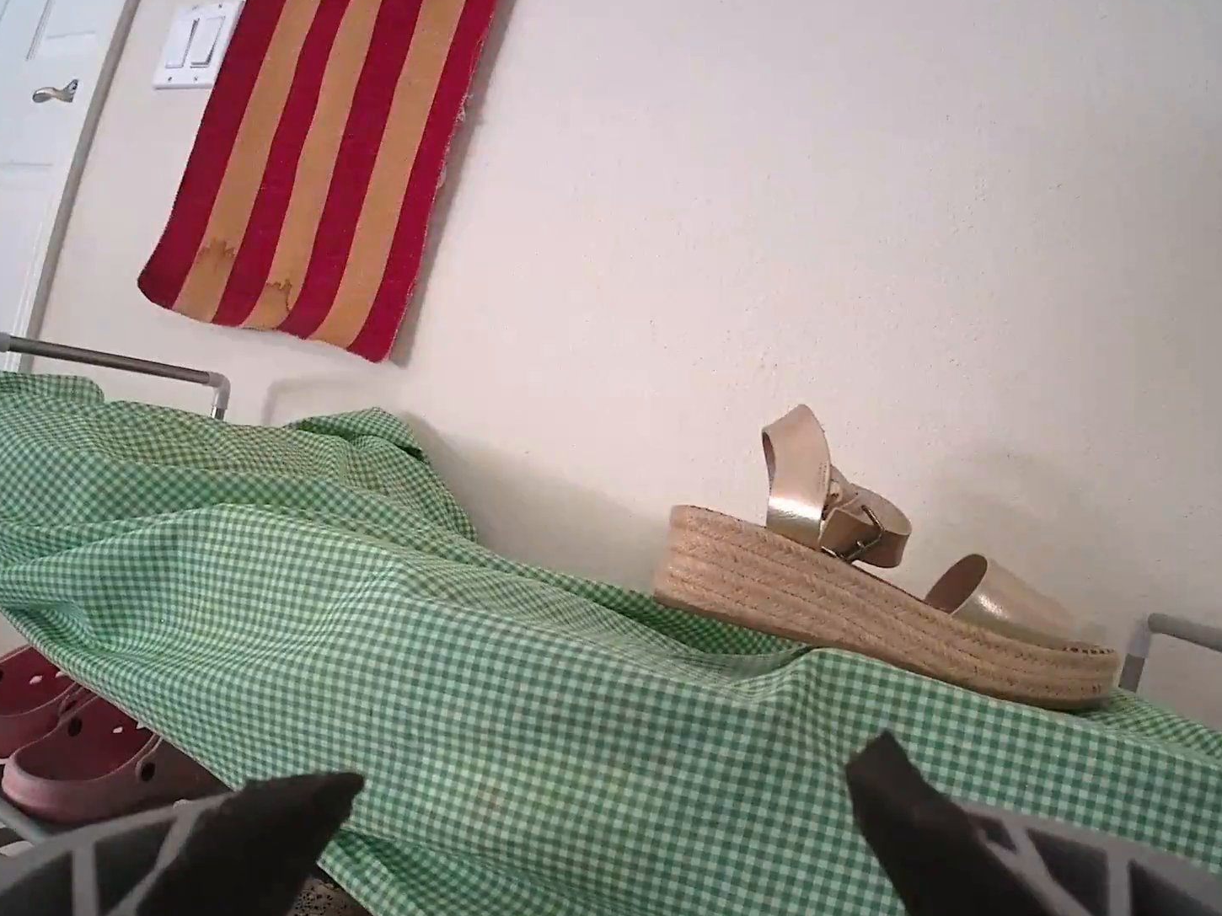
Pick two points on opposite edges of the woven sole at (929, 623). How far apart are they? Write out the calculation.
True span: about 24.7 cm
Endpoints: (665, 550), (1115, 676)
Span in the image = sqrt((1115 - 665)^2 + (676 - 550)^2) = 467 px
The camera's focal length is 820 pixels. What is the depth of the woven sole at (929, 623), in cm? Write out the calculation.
Depth = focal length * true span / span in the image = 820 * 24.7 / 467 = 43.4 cm
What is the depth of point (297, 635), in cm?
40.1
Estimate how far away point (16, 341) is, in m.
0.596
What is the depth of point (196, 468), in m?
0.508
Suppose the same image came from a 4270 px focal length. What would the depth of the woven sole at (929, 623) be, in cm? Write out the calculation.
Depth = focal length * true span / span in the image = 4270 * 24.7 / 467 = 225.8 cm
